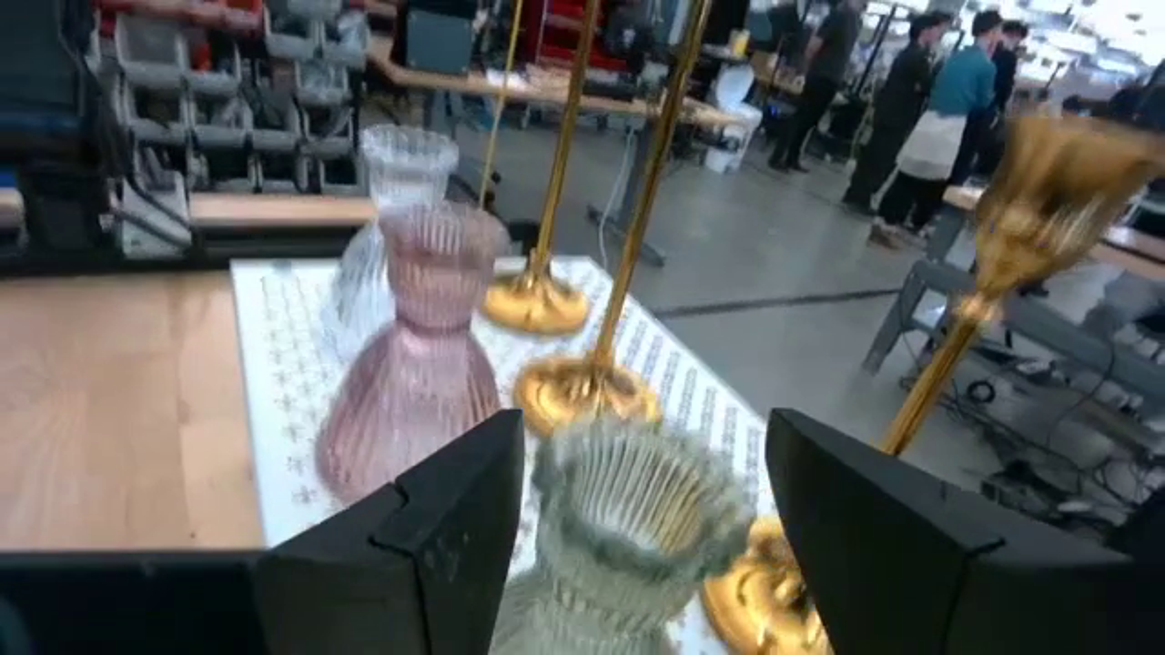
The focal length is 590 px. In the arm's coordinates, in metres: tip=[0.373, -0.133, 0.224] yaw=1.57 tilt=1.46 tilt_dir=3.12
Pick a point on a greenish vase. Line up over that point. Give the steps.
Greenish vase: pixel (627, 519)
Going straight down, the gripper lands at: (634, 455)
Offset right in the image: about 0.001 m
Offset up in the image: about -0.005 m
Image right, in the arm's axes = (cos(yaw), sin(yaw)) = (cos(1.57), sin(1.57)) = (0.001, 1.000)
Image up, in the arm's axes = (-sin(yaw), cos(yaw)) = (-1.000, 0.001)
Move = offset right * image right + offset up * image up = 0.001 * (0.001, 1.000) + (-0.005) * (-1.000, 0.001) = (0.005, 0.001) m
New position = tip + move = (0.373, -0.133) + (0.005, 0.001) = (0.378, -0.132) m
Length of the move = sqrt(0.005^2 + 0.001^2) = 0.005 m
Lined up already (within 0.02 m)? 0.005 < 0.02, so yes
